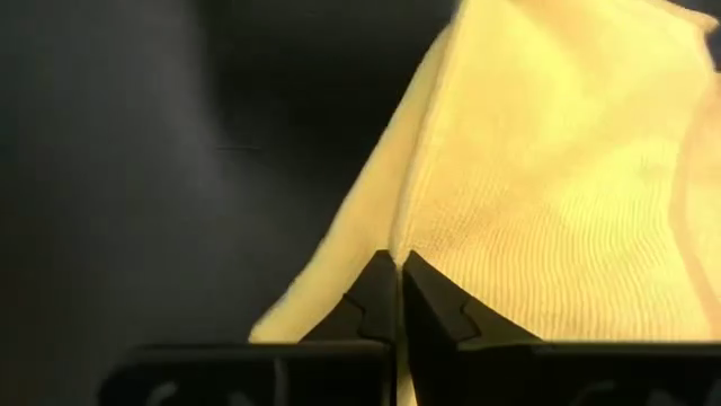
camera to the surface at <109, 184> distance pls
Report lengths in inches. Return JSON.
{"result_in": 5.0}
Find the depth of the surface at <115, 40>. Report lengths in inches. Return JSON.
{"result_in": 5.7}
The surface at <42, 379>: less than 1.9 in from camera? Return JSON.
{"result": false}
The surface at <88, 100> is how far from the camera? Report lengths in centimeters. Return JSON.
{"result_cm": 13.5}
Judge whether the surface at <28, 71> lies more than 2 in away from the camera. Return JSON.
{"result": true}
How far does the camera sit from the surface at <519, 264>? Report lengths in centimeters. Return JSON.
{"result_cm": 12.7}
